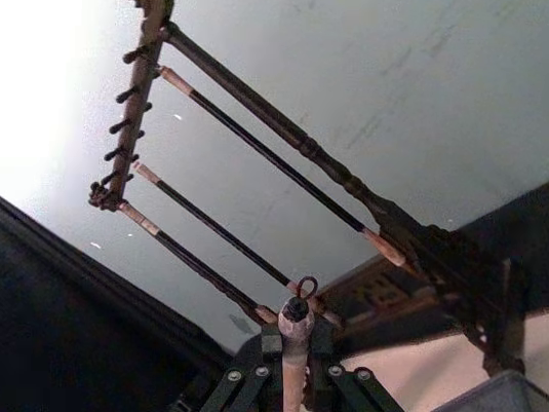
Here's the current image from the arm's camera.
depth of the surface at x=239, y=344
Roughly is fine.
About 106 cm.
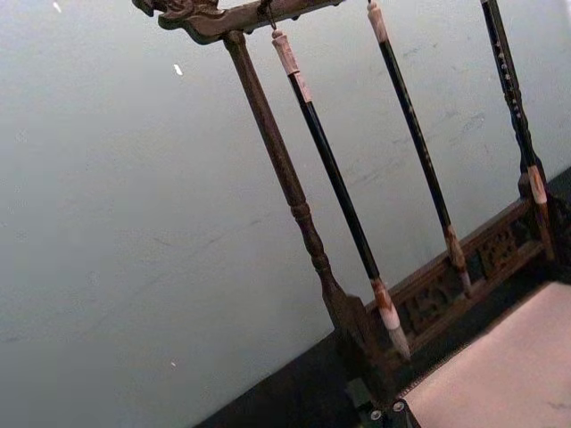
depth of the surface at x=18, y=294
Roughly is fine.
About 32 cm.
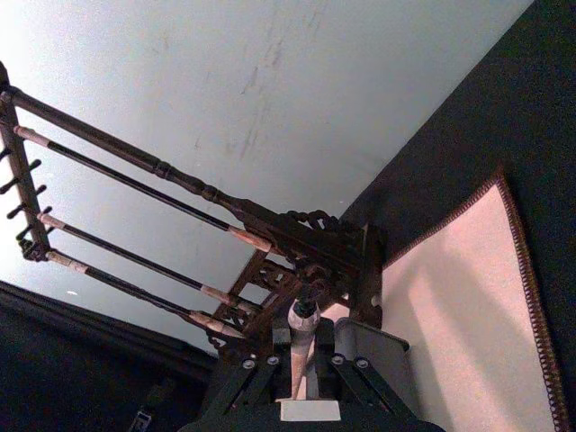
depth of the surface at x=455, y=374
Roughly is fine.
About 18 cm.
